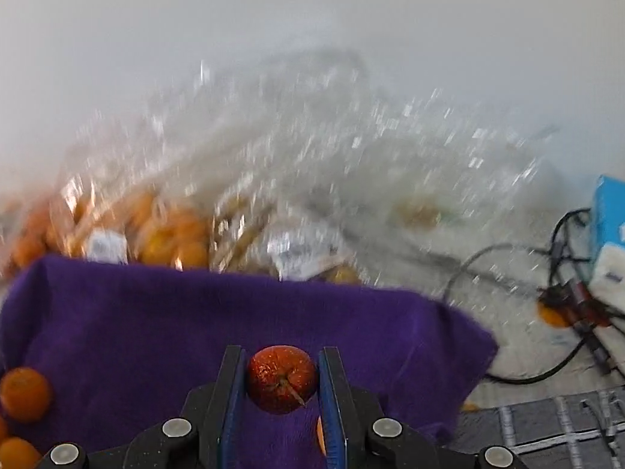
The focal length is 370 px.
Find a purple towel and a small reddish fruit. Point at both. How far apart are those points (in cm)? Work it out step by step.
Purple towel: pixel (167, 329), depth ≈ 26.0 cm
Small reddish fruit: pixel (281, 381), depth ≈ 10.5 cm
Difference in the image plane ≈ 8.6 cm
Depth difference = 26.0 - 10.5 = 15.5 cm
Distance = sqrt(difference in the image plane^2 + depth difference^2) = sqrt(8.6^2 + 15.5^2) = 17.7 cm
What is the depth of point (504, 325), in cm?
23.0
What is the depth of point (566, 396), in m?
0.175
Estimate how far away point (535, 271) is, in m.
0.257
